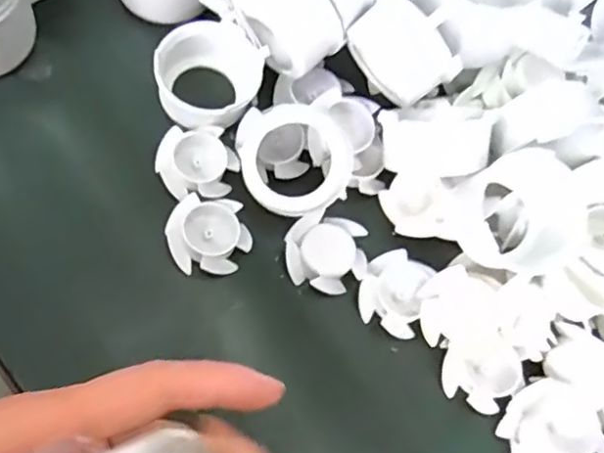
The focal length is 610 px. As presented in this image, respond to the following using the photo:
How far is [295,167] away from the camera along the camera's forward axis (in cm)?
32.3

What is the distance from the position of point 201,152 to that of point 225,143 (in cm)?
1.6

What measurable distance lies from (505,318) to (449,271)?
0.032 m

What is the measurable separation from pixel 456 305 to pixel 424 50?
119 mm

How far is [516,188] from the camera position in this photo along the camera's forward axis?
321mm

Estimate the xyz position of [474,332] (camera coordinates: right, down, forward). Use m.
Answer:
(0.079, 0.049, 0.301)

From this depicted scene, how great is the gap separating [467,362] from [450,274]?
0.042m

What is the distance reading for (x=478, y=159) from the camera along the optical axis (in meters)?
0.300

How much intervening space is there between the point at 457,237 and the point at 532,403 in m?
0.083

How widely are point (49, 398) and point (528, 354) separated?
0.222m

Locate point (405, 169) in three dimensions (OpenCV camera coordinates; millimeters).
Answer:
(50, -28, 319)

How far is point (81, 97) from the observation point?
32.3 cm

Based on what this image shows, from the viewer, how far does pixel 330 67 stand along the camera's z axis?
343mm

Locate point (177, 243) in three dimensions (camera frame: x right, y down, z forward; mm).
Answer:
(-60, 8, 287)

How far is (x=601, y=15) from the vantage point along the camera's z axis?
1.154ft

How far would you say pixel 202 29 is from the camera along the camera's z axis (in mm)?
322

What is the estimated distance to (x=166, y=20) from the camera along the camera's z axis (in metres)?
0.338

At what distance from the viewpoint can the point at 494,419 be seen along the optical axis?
0.307 m
